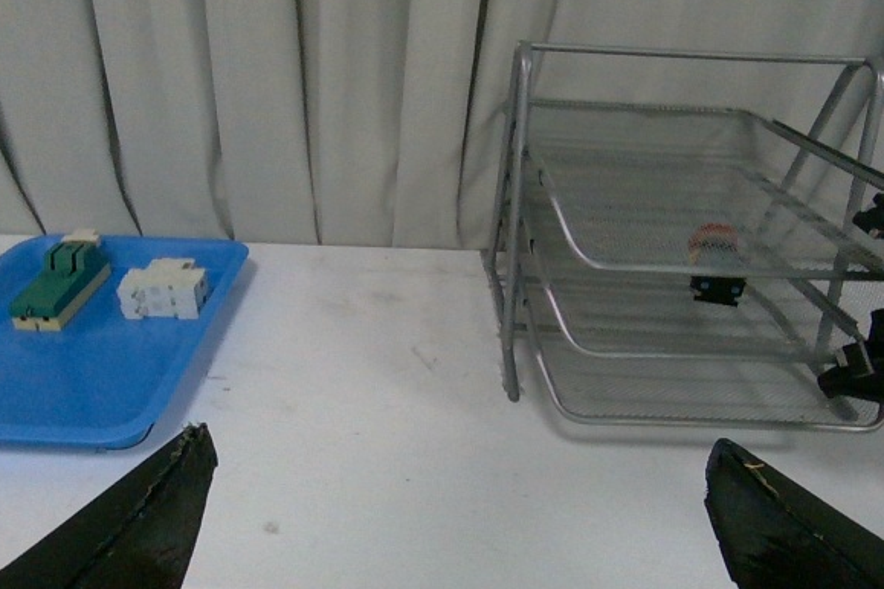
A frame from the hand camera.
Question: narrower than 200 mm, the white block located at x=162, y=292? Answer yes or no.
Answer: Yes

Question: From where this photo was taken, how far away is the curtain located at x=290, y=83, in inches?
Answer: Roughly 24.8 in from the viewpoint.

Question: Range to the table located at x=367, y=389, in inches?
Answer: That's 20.6 in.

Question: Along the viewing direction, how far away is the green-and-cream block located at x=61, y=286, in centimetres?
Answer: The depth is 61.2 cm.

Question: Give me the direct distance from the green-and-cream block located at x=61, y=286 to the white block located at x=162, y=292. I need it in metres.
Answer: Looks like 0.106 m.

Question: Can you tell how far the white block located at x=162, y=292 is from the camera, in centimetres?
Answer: Depth: 60.5 cm.

